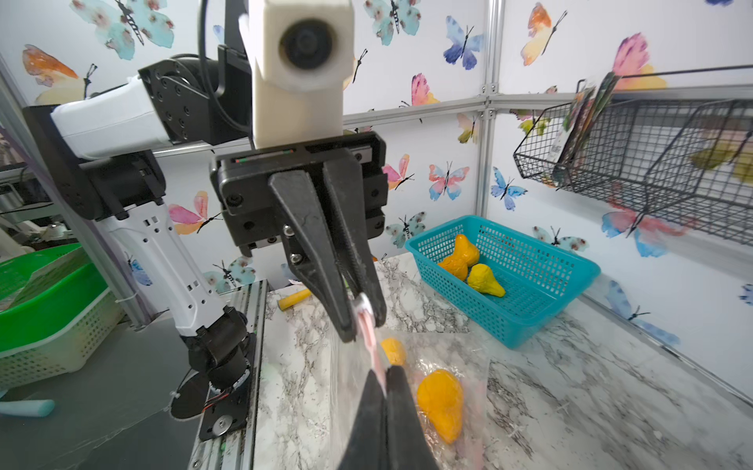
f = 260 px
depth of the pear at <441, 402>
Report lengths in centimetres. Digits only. 37.6
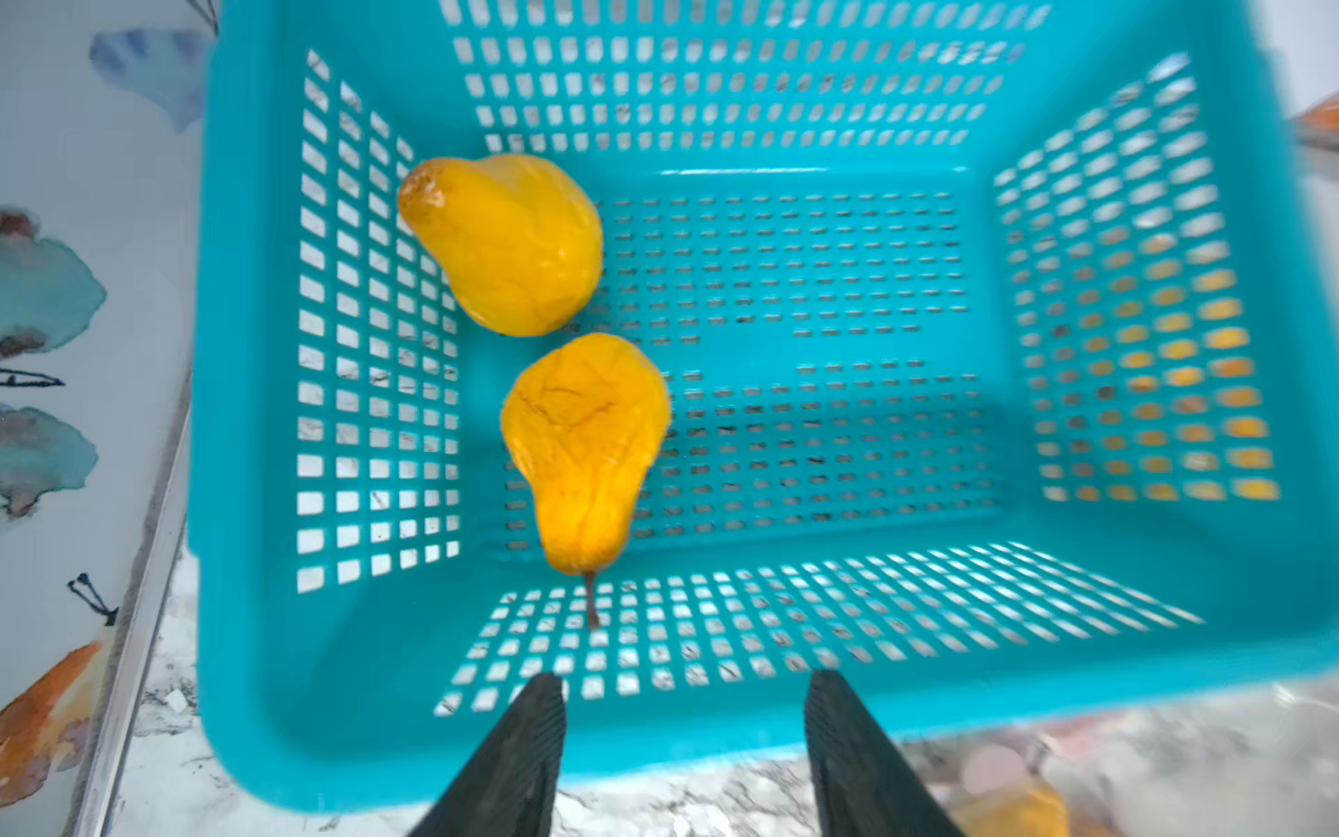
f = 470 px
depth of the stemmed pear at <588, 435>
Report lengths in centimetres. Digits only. 17.7
